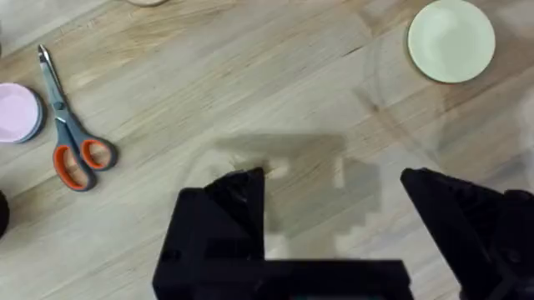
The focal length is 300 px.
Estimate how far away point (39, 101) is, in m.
0.410
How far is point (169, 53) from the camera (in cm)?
42.2
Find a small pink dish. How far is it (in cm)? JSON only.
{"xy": [17, 112], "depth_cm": 41.0}
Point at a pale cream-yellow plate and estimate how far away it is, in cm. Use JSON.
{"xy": [451, 41], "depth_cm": 41.1}
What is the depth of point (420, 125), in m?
0.409
